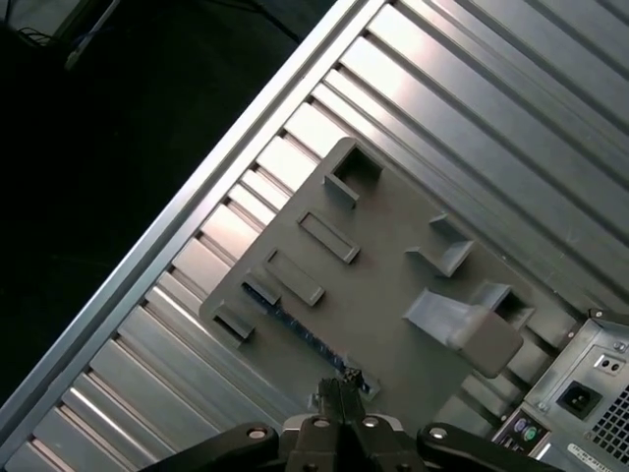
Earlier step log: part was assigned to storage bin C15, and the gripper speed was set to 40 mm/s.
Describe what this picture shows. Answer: A black gripper reaches over a grey fixture board with raised holders, lying on a ribbed metal surface beside the corner of a metal computer-like case.
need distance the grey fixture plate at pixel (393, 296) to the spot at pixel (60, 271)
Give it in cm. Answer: That's roughly 119.5cm.
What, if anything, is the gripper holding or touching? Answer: Its closed tips are at the end of a thin, dark, twisted-looking strip, though it's not clear whether they grip it.
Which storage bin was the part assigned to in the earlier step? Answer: Bin C15
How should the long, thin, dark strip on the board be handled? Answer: Hold it gently by its edges or end and lift it straight up so it doesn't bend or catch on the holders.
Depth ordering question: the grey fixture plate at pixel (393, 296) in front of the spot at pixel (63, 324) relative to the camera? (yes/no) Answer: Yes.
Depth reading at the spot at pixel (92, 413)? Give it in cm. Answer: The spot at pixel (92, 413) sits about 34.9cm away.
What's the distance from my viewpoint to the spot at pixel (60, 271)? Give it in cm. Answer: It's roughly 118.3cm from the lens.
